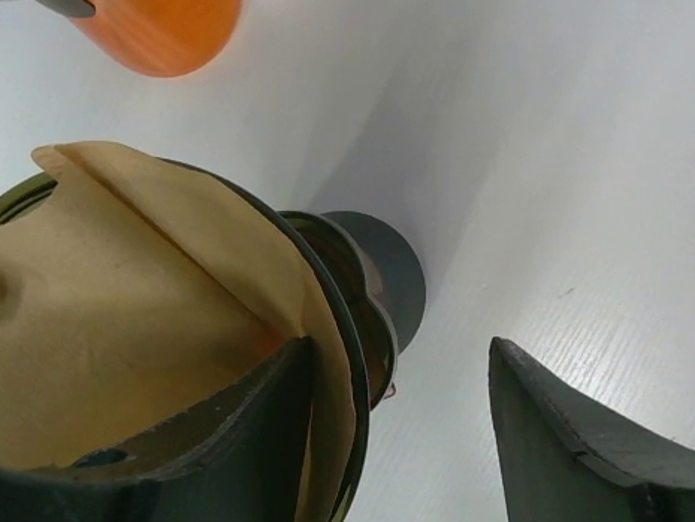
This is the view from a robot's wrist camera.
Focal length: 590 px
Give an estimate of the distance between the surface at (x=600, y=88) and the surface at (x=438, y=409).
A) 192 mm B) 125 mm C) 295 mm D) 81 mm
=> A) 192 mm
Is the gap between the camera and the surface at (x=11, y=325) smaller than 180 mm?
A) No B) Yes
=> B) Yes
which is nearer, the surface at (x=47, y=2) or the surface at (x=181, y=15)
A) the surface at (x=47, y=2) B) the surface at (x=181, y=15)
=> A) the surface at (x=47, y=2)
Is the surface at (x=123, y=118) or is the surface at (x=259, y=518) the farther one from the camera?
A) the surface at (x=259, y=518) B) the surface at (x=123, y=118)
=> B) the surface at (x=123, y=118)
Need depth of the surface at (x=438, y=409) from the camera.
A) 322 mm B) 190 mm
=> A) 322 mm
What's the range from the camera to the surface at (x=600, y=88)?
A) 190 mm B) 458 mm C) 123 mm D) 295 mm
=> D) 295 mm
